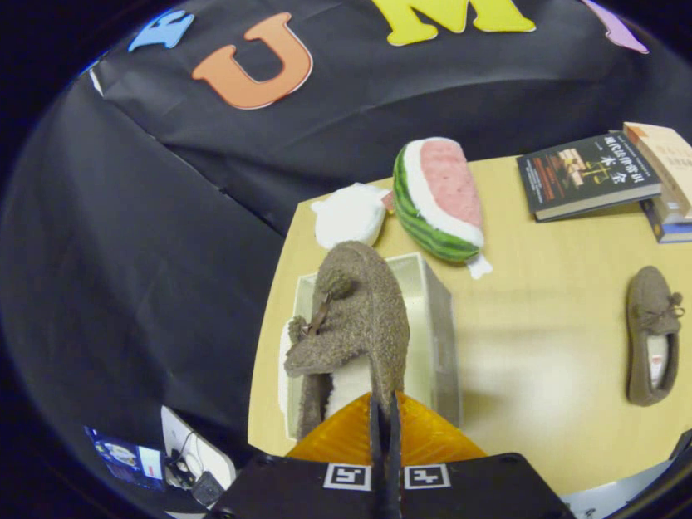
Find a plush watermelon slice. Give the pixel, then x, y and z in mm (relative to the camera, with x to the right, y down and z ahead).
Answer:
[439, 198], at (140, -111, 387)

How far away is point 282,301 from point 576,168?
731mm

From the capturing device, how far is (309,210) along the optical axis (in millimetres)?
830

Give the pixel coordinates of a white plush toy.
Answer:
[350,214]

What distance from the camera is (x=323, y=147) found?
2.389ft

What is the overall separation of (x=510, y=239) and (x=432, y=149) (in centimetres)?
24.1

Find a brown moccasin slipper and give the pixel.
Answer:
(353,328)

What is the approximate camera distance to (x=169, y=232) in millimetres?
791

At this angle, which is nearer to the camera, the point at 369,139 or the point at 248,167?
the point at 369,139

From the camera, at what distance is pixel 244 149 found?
757 mm

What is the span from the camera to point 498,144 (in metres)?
0.569

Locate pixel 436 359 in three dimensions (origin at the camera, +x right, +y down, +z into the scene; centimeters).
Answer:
(9.6, 12.7, 26.2)

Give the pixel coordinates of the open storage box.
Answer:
(439, 320)

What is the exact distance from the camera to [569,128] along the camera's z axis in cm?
42.3

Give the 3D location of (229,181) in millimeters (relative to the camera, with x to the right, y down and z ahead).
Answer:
(-440, -330, 885)

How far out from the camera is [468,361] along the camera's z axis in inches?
13.69

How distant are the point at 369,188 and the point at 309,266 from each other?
0.261 meters

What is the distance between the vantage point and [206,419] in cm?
91.3

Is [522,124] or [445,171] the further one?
[522,124]

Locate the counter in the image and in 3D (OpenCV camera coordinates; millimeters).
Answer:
(552, 336), at (297, 128, 288)

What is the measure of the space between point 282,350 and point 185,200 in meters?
0.690

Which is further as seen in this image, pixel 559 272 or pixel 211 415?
pixel 211 415

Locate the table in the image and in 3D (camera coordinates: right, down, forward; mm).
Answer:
(545, 304), at (301, 76, 321)
